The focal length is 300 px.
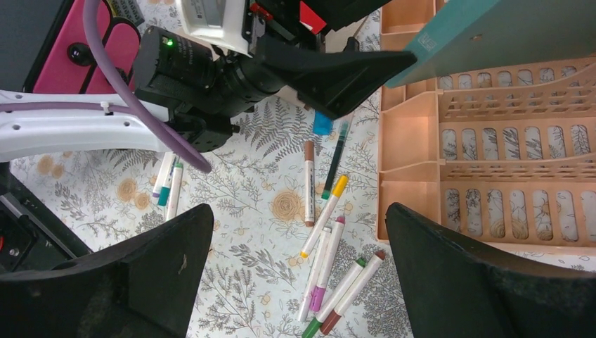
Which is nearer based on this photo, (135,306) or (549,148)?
(135,306)

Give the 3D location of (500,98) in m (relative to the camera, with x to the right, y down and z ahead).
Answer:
(0.222, -0.082, 0.334)

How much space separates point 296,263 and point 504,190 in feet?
0.91

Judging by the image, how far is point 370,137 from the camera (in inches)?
16.92

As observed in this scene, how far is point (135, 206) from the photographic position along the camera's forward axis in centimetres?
50.6

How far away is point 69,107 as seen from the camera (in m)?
0.30

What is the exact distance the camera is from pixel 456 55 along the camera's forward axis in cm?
22.9

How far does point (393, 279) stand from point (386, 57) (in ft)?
0.89

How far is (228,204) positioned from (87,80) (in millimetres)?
270

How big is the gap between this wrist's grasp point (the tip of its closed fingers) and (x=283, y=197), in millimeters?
293

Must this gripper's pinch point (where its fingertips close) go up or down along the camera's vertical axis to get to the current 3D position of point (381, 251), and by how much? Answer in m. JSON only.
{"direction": "down", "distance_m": 0.081}

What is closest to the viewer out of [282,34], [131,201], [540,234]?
[282,34]

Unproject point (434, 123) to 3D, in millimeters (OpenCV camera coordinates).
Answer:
(151, -55, 342)

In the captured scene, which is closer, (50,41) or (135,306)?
(135,306)

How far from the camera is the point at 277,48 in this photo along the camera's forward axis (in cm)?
21.1

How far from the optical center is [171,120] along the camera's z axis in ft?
1.04

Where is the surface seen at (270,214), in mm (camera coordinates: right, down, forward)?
(-44, 60, 440)

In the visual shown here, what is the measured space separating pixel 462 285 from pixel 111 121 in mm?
338

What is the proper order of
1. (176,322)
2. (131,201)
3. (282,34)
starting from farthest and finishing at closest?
(131,201) → (282,34) → (176,322)

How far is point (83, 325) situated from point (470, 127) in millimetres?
435

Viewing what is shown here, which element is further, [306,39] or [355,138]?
[355,138]

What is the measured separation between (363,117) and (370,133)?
0.089 feet

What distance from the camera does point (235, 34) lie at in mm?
221

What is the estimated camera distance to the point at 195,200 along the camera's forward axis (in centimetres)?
47.8

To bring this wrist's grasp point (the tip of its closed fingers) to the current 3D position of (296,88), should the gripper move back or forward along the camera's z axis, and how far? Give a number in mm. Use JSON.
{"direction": "forward", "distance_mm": 83}

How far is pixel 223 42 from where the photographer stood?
0.736 feet

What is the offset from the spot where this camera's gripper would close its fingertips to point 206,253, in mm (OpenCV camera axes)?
(-43, 19, -10)
